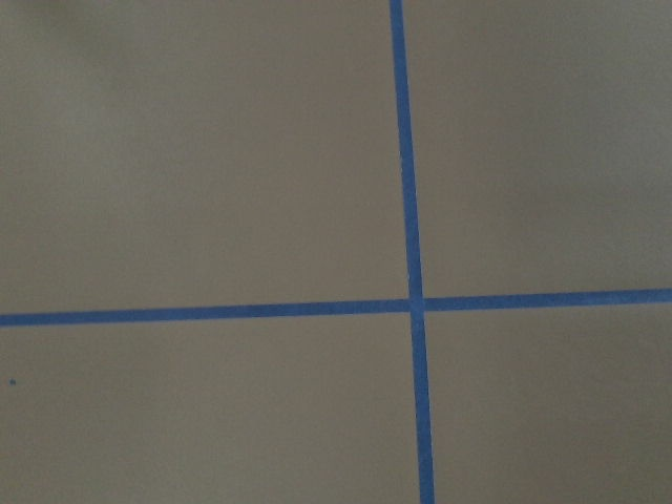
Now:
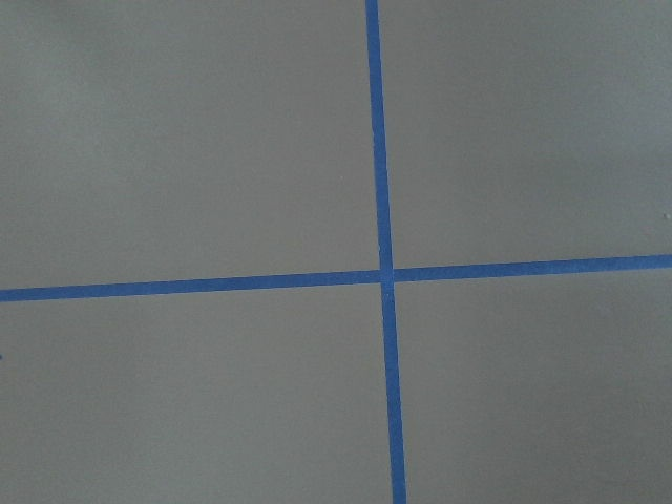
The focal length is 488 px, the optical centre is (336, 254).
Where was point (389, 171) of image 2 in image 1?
[418, 196]
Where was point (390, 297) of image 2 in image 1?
[420, 327]
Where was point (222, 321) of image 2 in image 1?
[244, 351]
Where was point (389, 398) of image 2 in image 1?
[418, 434]
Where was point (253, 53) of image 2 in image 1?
[278, 72]
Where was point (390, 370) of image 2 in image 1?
[419, 404]
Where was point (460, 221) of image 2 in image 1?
[493, 248]
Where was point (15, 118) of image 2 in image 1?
[31, 137]
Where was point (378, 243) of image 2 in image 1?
[407, 270]
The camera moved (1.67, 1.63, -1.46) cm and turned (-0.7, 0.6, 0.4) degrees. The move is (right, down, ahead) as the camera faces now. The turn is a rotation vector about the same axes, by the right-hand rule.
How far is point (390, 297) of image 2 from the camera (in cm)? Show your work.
In image 1: (420, 327)
Lens distortion: small
With the camera's turn undone = (420, 327) rotated by (0.7, -0.6, -0.4) degrees = (415, 320)
Disparity in x = 415 - 390 = 25 px
Pixels from centre = 415 - 336 = 79 px
Depth = (focal length * move right - pixels from centre * move ahead) / disparity = (488 * 1.67 - 79 * (-1.46)) / 25 = (814.96 - (-115.34)) / 25 = 930.3 / 25 = 37.2 cm
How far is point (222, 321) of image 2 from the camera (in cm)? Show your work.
In image 1: (244, 351)
Lens distortion: small
With the camera's turn undone = (244, 351) rotated by (0.7, -0.6, -0.4) degrees = (240, 346)
Disparity in y = 346 - 321 = 25 px
Pixels from centre = 346 - 254 = 92 px
Depth = (focal length * move down - pixels from centre * move ahead) / disparity = (488 * 1.63 - 92 * (-1.46)) / 25 = (795.44 - (-134.32)) / 25 = 929.76 / 25 = 37.2 cm
